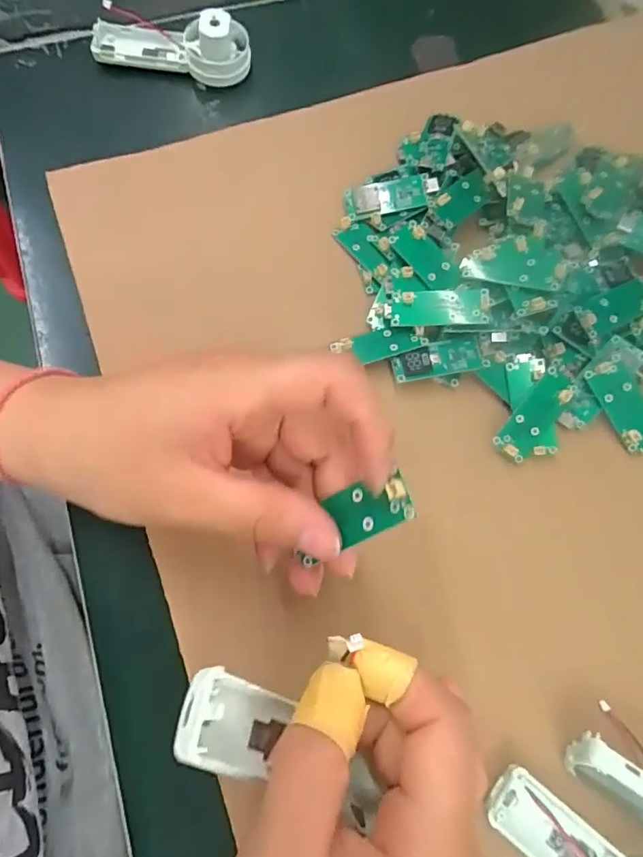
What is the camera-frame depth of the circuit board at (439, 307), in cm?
26.7
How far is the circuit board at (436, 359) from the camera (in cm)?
26.7
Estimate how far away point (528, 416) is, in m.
0.258
